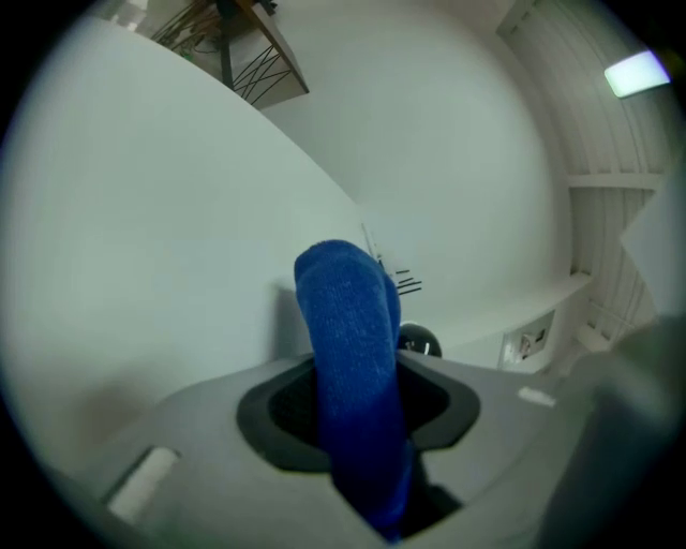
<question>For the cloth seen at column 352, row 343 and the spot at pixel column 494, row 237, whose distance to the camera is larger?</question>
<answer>The spot at pixel column 494, row 237</answer>
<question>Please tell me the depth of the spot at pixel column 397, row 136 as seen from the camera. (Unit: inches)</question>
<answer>About 31.1 in</answer>
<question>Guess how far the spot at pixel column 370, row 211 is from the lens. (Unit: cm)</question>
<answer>About 97.6 cm</answer>
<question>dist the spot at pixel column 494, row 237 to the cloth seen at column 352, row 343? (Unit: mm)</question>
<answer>About 1304 mm</answer>
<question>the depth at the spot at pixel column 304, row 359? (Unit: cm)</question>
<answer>About 9.1 cm</answer>
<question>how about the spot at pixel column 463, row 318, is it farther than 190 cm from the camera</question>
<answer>No</answer>
